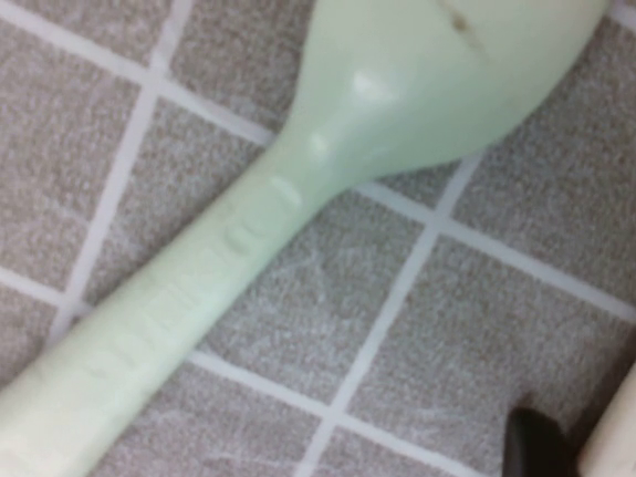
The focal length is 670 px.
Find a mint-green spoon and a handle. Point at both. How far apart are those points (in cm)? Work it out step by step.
Mint-green spoon: pixel (412, 83), depth: about 9.5 cm
Handle: pixel (77, 397), depth: about 11.1 cm
Difference in the image plane: about 7.1 cm
Depth difference = 11.1 - 9.5 = 1.6 cm
Straight-line distance = sqrt(difference in the image plane^2 + depth difference^2) = sqrt(7.1^2 + 1.6^2) = 7.3 cm
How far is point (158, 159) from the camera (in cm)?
10.8
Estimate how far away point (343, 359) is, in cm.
11.8
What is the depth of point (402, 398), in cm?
12.0
